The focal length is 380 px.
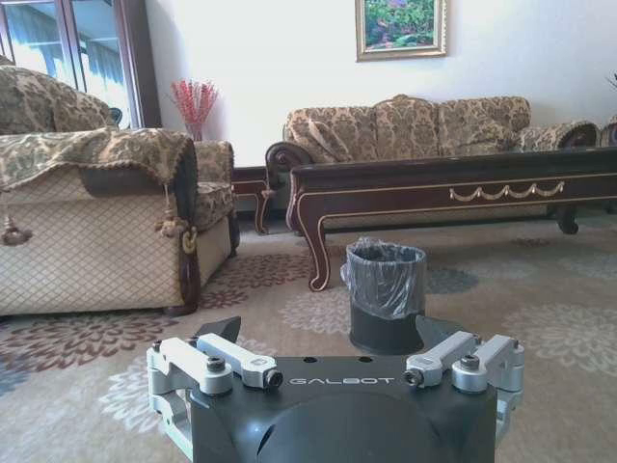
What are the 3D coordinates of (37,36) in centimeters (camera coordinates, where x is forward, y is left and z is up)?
(294.8, 214.1, 156.8)

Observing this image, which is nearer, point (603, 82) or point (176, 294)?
point (176, 294)

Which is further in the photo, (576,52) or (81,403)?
(576,52)

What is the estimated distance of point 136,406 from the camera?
87.4 cm

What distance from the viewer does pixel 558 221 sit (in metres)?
2.274

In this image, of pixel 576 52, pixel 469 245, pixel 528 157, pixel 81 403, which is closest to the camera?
pixel 81 403

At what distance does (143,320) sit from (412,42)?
3.126 metres

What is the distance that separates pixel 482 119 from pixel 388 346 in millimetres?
2602

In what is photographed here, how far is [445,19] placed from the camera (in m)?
3.224

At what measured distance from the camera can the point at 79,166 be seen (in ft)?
3.603

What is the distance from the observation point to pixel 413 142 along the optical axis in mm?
3126

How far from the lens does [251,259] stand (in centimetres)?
211.0

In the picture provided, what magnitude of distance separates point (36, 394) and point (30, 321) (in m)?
0.575

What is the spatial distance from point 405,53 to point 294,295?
2.687 metres

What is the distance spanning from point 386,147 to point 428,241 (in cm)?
114.3

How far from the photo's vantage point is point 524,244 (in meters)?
2.061

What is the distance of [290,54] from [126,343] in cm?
286.5

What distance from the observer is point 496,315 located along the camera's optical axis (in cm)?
122.8

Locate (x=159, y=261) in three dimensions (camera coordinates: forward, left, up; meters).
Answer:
(1.308, 0.521, -0.088)

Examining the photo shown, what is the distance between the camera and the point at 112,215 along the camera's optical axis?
125.6 centimetres

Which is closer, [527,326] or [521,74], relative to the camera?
[527,326]

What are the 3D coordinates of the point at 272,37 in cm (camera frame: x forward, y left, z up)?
(325.1, 32.9, 171.5)

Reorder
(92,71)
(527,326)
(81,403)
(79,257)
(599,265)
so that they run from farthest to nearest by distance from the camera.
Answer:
1. (92,71)
2. (599,265)
3. (79,257)
4. (527,326)
5. (81,403)
